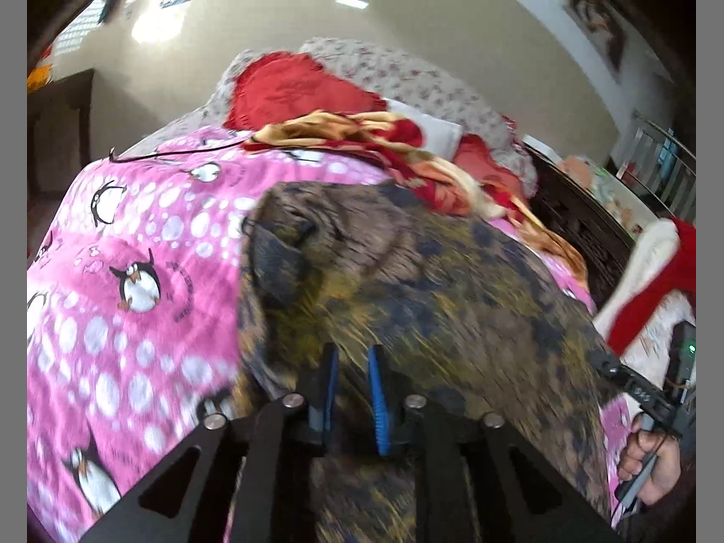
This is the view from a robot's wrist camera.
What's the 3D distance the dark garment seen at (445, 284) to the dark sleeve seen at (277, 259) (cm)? 14.1 cm.
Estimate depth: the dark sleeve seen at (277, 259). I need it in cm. 14.7 cm.
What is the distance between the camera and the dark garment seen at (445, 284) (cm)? 21.1 cm.
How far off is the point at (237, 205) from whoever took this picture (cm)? 19.0 cm.
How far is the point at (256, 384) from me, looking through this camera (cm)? 12.5 cm.
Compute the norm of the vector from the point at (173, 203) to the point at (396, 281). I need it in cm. 19.7 cm.
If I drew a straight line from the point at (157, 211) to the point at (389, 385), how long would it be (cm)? 21.4 cm.
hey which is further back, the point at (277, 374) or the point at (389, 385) The point at (277, 374).
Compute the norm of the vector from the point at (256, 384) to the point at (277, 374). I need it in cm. 1.4 cm.
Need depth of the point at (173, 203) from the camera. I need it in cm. 17.0 cm.
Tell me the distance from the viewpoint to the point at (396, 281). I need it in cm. 19.5 cm.
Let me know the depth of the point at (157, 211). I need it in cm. 16.3 cm.
